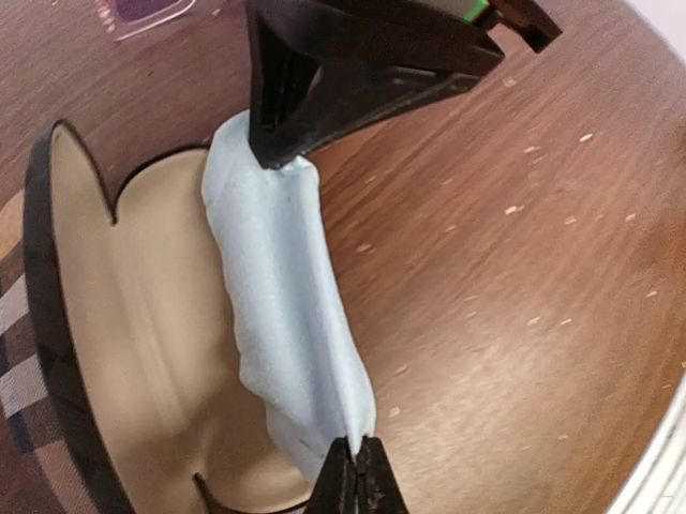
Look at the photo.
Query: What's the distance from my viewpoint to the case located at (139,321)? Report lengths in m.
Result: ~0.125 m
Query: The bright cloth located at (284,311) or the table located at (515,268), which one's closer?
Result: the bright cloth
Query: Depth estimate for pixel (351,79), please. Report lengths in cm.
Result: ~6.9 cm
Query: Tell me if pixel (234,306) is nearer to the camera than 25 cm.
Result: yes
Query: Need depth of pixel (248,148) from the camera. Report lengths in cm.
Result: ~12.4 cm
